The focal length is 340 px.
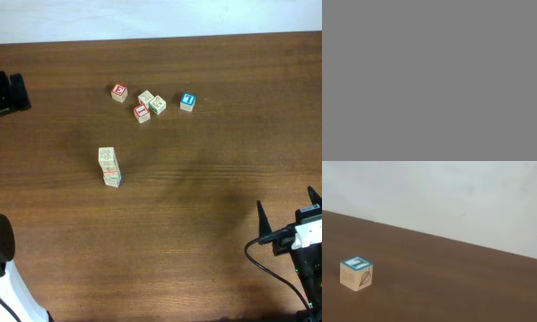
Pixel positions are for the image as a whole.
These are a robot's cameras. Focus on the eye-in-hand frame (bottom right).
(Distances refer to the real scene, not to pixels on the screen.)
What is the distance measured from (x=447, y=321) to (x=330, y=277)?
0.171 m

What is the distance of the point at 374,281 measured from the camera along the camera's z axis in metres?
0.472

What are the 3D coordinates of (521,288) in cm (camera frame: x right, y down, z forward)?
(13.9, 7.2, 51.2)

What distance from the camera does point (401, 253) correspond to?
561 millimetres

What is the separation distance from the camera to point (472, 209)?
24.10 inches

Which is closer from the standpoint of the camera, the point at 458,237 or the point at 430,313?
the point at 430,313

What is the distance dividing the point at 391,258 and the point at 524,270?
0.221 metres

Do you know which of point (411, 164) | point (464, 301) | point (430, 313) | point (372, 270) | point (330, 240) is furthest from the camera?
point (411, 164)

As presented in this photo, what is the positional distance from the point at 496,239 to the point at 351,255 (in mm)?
260

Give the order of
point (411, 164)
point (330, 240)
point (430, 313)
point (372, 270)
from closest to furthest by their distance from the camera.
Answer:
1. point (430, 313)
2. point (372, 270)
3. point (330, 240)
4. point (411, 164)

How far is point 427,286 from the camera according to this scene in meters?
0.477

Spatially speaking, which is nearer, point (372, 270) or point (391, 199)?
point (372, 270)

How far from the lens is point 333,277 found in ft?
1.527

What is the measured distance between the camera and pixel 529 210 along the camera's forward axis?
588 millimetres

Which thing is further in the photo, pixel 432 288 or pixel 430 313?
pixel 432 288

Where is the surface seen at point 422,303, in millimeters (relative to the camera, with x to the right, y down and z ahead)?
(-9, 80, 438)

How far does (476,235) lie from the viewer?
2.063 feet

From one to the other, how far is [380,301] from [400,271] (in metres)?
0.084

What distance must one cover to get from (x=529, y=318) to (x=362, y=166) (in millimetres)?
391

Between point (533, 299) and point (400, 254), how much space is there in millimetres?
216

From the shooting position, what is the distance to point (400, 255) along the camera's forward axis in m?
0.552

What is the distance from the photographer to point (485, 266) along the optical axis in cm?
56.3

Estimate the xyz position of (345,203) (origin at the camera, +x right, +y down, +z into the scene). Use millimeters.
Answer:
(-159, -70, 668)
